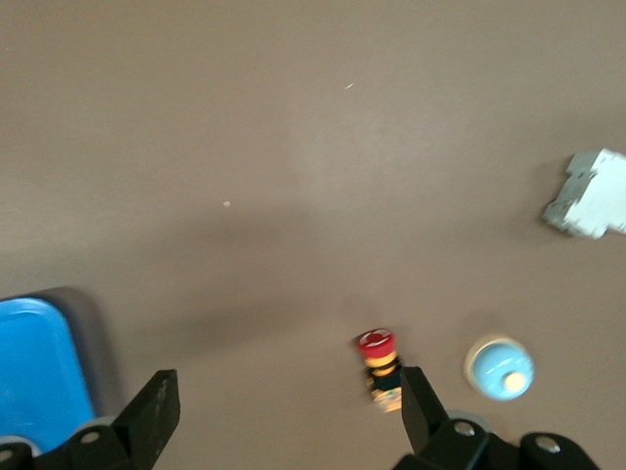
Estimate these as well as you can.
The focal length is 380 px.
Not the pixel distance, the real one: how far is pixel (402, 252) from pixel (36, 404)?
=> About 41.5 centimetres.
Estimate the camera's range to pixel (36, 404).
=> About 39.3 centimetres.
Pixel (11, 233) is how far from the camera?
=> About 37.3 centimetres.
how far away is pixel (519, 83) from the camera in this shot
=> About 37.8 centimetres.
Along the viewing direction, how far away is pixel (591, 215)?
=> About 36.2 centimetres.
Depth estimate for pixel (402, 252), please.
=> About 39.5 centimetres.
please estimate depth for pixel (156, 268)
=> About 38.5 centimetres.
